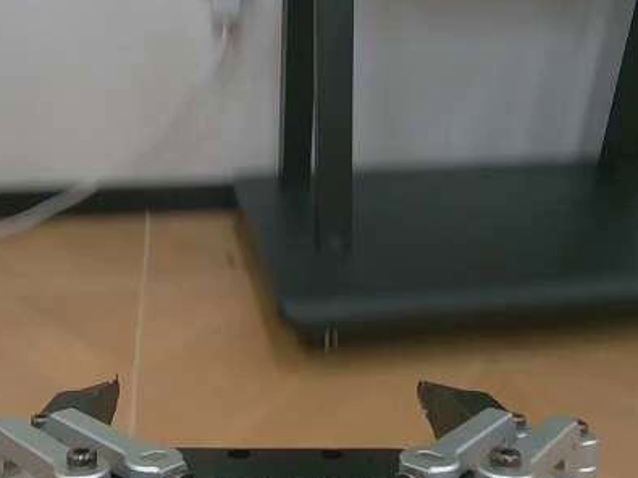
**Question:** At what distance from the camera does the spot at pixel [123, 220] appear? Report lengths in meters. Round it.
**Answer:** 0.98 m

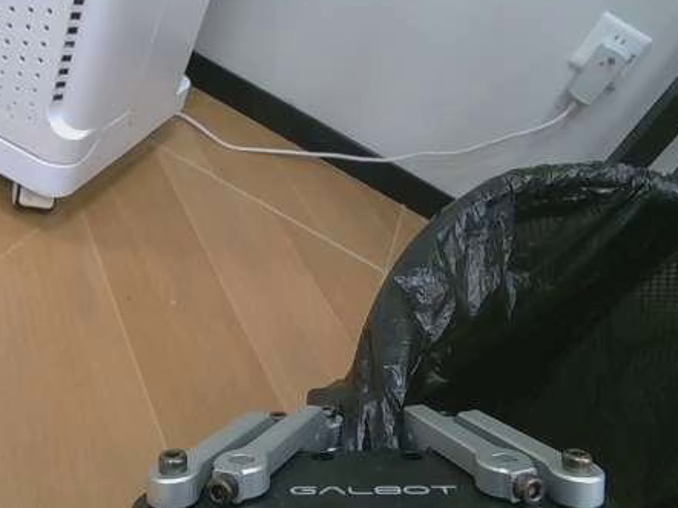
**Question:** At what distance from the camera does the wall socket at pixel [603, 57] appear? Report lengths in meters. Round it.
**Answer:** 0.89 m

